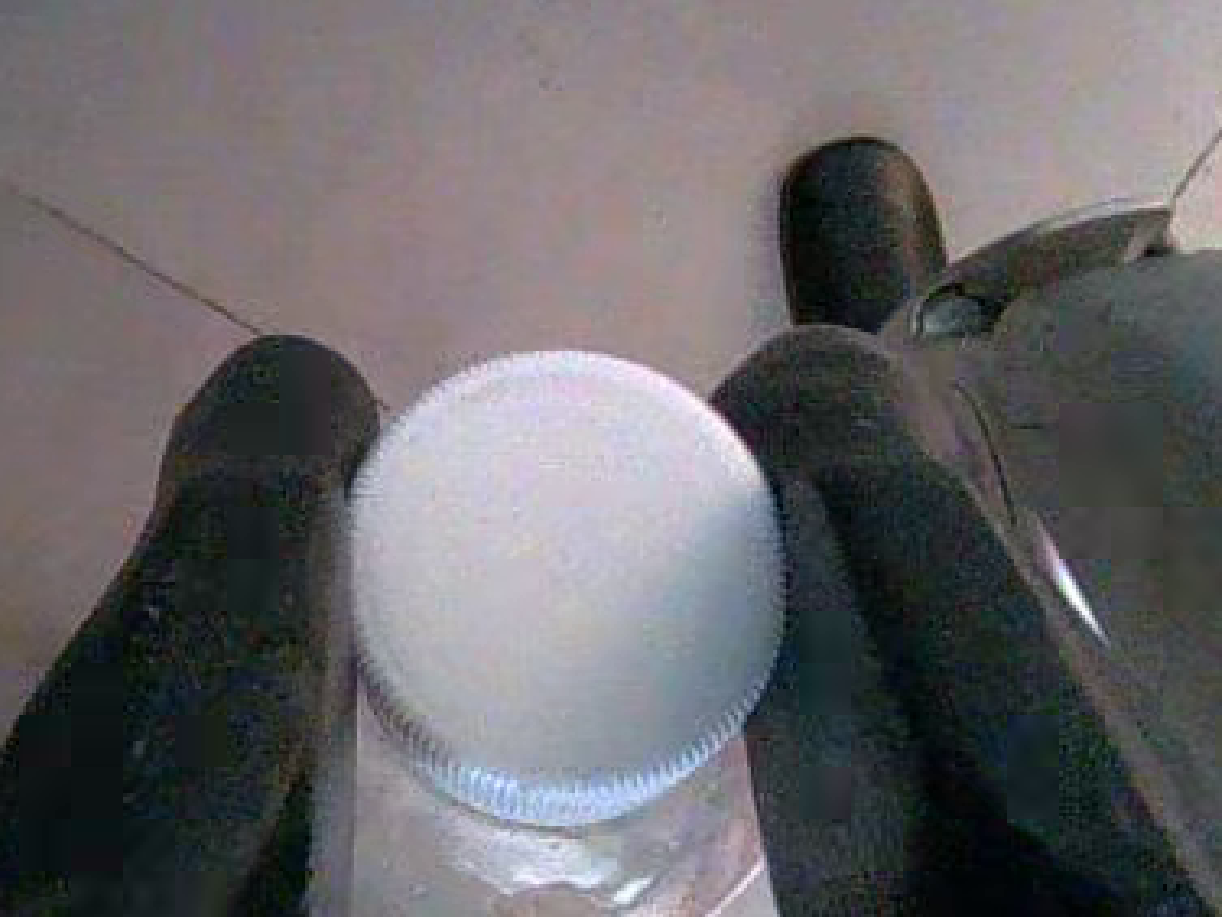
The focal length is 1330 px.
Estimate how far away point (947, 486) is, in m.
0.077
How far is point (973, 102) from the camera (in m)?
0.582
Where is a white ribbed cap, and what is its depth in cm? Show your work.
Position in the image: (567, 583)
Edges: (567, 352), (567, 824)
Size in the image = 824 - 352 = 472 px
True size ~ 2.9 cm
Distance = focal length * true size / size in the image = 1330 * 2.9 / 472 = 8.2 cm
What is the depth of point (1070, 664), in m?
0.063
